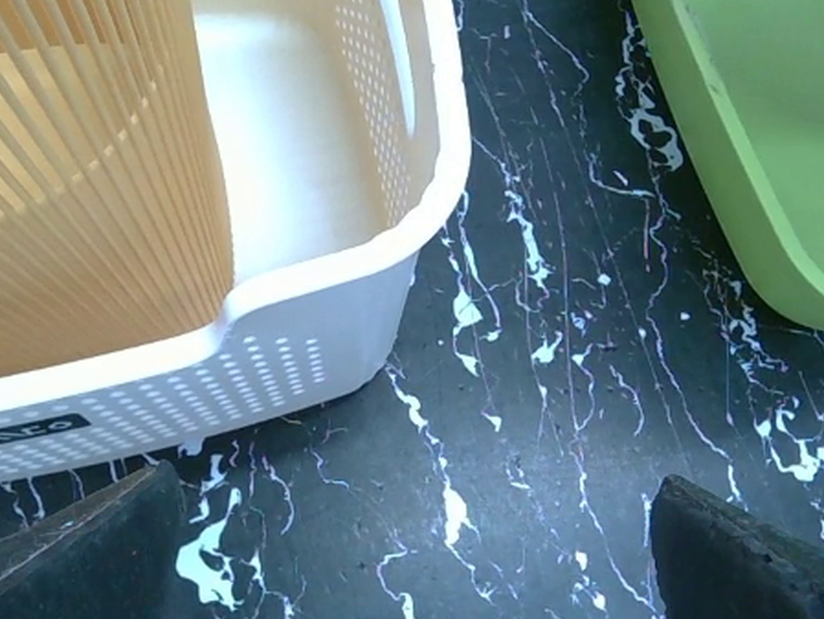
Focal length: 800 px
Input: For the white basket at (x=338, y=292), what's the left/right correction for the gripper, in millimeters?
Output: 24 mm left
Input: Give the along-axis distance from the fingertip plane to the white basket at (x=338, y=292). [millimeters]
Output: 93 mm
